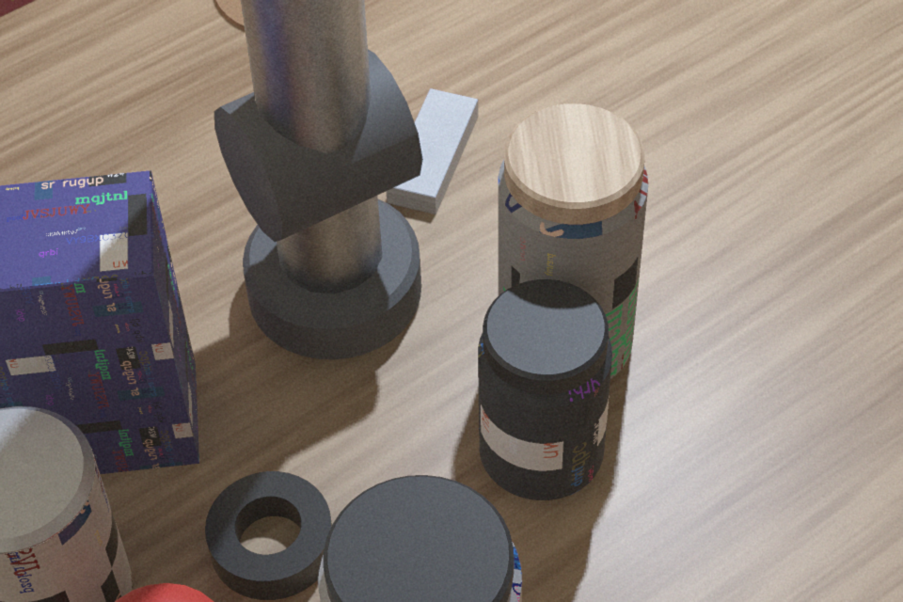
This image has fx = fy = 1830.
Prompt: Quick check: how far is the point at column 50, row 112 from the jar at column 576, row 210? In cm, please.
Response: 38.5 cm

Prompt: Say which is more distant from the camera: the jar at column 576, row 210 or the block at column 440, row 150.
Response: the block

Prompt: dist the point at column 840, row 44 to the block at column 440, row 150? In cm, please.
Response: 25.5 cm

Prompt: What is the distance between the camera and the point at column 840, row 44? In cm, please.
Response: 108.5 cm

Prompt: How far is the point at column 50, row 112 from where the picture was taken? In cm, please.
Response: 106.5 cm

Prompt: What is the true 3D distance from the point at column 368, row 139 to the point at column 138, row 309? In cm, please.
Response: 13.6 cm

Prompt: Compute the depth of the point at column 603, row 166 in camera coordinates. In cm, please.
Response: 83.2 cm

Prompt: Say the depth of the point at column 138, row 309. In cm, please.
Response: 81.2 cm

